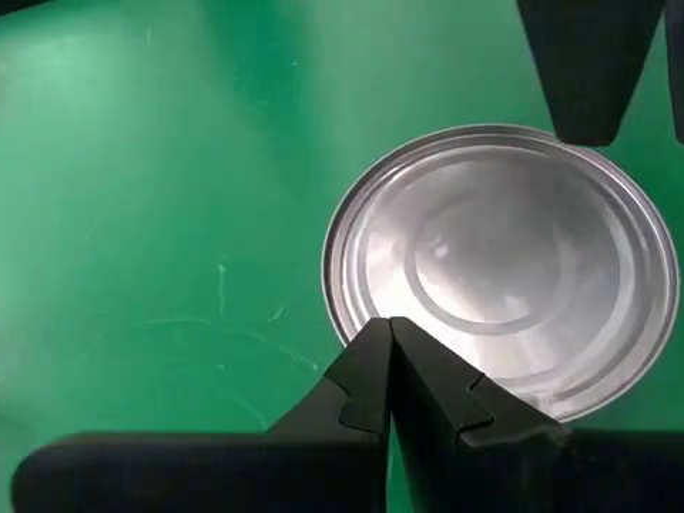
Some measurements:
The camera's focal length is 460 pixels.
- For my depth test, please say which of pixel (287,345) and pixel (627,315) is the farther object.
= pixel (287,345)
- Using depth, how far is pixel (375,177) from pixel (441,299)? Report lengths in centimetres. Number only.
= 4.4
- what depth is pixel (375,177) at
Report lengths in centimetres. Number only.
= 14.2
